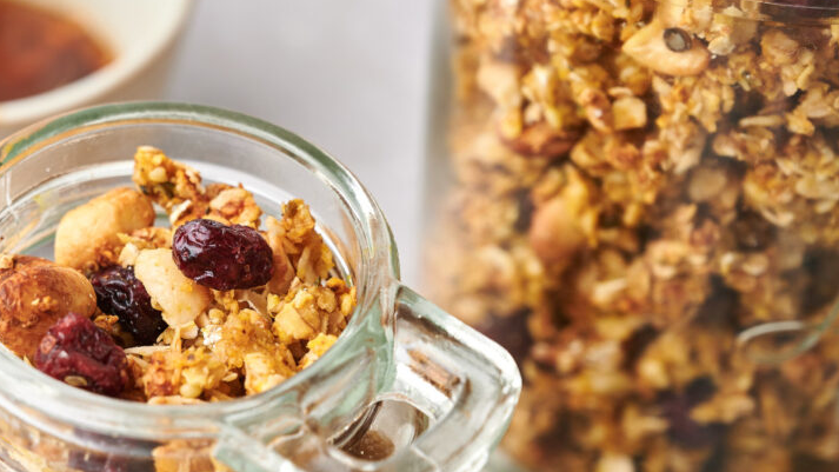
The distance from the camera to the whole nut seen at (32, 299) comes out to 0.33 m.
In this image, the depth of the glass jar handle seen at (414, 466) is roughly 0.32 m.
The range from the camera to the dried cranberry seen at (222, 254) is 0.33 m.
